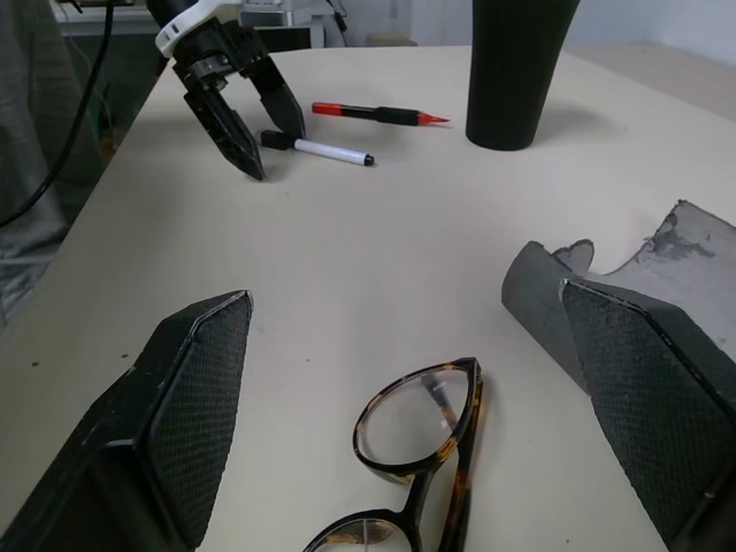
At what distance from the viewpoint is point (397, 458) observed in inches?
6.81

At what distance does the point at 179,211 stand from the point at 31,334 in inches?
4.88

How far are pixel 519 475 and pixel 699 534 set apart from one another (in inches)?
4.39

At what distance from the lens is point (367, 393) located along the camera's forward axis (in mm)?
197

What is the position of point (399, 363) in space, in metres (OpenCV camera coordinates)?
(0.017, 0.040, 0.210)

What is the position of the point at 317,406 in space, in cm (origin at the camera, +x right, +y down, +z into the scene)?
(-1.8, 5.4, 19.3)

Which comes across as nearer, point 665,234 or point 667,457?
point 667,457

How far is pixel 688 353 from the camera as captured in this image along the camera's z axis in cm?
6.6

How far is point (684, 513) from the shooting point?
0.212 feet

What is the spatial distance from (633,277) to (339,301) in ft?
0.511

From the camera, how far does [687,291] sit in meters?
0.225

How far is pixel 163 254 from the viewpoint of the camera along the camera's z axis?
27.9 cm

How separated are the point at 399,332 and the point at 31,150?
100.6 cm

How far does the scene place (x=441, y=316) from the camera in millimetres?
232

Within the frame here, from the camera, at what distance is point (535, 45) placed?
32.8cm

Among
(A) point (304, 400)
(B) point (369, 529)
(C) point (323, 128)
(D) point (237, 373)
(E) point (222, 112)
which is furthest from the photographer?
(C) point (323, 128)

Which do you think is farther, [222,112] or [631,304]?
[222,112]

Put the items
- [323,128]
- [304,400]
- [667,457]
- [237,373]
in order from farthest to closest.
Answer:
1. [323,128]
2. [304,400]
3. [237,373]
4. [667,457]

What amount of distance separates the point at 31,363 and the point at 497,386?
214 millimetres

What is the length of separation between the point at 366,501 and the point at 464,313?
0.353 ft

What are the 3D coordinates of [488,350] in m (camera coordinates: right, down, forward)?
(0.059, 0.034, 0.215)

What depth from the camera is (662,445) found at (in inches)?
2.70

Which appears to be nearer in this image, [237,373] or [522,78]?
[237,373]
